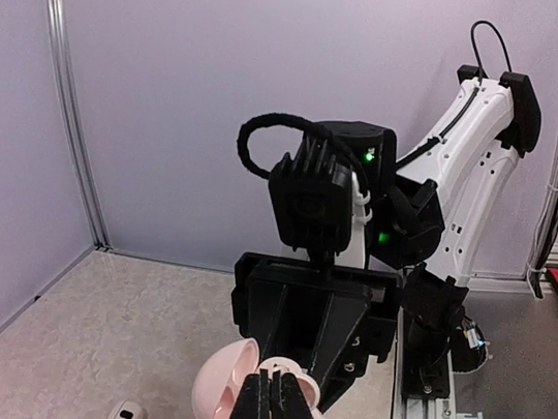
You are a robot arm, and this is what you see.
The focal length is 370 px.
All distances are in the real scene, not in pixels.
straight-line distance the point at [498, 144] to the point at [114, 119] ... 729 millimetres
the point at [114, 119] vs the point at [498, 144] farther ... The point at [114, 119]
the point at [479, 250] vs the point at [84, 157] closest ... The point at [479, 250]
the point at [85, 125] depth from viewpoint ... 760 millimetres
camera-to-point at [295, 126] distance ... 178 millimetres
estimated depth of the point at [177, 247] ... 841 millimetres
